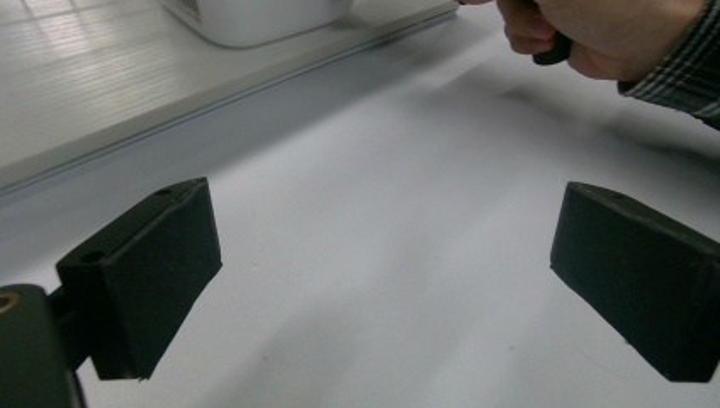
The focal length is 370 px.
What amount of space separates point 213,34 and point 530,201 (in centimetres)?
20.6

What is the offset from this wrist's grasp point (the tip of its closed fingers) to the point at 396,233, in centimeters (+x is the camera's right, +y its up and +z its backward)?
(0.7, -1.2, -6.3)

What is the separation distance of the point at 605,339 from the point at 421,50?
0.755ft

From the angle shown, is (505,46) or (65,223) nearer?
(65,223)

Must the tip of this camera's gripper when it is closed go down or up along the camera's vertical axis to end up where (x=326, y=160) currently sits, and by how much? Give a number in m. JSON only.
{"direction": "up", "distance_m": 0.026}

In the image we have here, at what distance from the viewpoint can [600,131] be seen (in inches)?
9.89

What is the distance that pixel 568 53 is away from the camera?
0.766ft

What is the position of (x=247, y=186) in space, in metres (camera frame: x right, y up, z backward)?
(-0.056, 0.009, -0.182)

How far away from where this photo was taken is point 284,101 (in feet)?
0.746

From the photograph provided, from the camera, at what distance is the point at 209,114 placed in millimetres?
211

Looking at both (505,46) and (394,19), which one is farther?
(505,46)

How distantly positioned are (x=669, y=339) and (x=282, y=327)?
11.5cm

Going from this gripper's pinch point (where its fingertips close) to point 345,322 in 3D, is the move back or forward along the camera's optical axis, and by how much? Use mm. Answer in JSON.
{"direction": "forward", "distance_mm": 33}

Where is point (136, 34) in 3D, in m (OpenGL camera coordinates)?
(-0.137, 0.104, -0.223)

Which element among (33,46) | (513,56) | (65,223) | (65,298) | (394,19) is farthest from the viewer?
(513,56)

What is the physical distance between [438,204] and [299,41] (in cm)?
14.3

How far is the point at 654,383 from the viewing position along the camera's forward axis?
14.5 centimetres

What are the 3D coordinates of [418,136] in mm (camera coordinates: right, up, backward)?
(35, 41, -223)

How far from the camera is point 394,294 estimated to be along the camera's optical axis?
0.507ft

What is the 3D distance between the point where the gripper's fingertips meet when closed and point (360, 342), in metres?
0.059

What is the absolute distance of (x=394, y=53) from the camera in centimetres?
28.0

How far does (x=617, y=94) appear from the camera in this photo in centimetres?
28.5

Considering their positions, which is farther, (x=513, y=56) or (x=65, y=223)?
(x=513, y=56)

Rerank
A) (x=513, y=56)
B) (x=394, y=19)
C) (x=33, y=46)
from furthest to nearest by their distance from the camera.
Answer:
(x=513, y=56)
(x=394, y=19)
(x=33, y=46)

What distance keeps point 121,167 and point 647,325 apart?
20.7 centimetres

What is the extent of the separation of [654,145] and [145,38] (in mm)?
339

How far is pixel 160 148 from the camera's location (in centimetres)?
19.0
